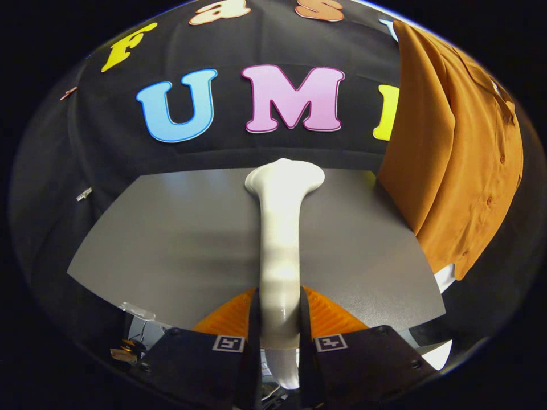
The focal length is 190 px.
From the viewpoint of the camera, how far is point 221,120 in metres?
0.576

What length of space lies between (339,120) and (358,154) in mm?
189

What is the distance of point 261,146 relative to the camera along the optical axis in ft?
2.186

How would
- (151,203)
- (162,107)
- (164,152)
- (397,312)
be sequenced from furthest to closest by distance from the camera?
1. (164,152)
2. (162,107)
3. (151,203)
4. (397,312)

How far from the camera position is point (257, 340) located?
7.0cm

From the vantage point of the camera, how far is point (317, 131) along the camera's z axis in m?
0.645

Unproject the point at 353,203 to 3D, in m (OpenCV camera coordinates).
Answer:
(0.119, -0.004, 0.261)

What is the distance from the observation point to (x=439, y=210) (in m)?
0.170

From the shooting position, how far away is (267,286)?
12.2cm

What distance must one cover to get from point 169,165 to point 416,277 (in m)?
0.812

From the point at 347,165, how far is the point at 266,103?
0.439 meters

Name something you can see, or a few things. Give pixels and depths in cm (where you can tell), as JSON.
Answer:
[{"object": "orange-brown buttoned shirt", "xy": [453, 154]}, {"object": "white garment steamer", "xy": [280, 240]}, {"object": "grey table", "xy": [168, 240], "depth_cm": 20.8}]

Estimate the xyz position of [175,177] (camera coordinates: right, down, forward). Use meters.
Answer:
(-0.197, -0.065, 0.334)

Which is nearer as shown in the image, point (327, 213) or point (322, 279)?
point (322, 279)

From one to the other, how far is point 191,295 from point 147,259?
0.083 metres

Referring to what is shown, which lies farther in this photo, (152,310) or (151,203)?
(151,203)

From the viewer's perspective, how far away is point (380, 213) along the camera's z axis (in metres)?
0.240

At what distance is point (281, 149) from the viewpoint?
68.2 centimetres
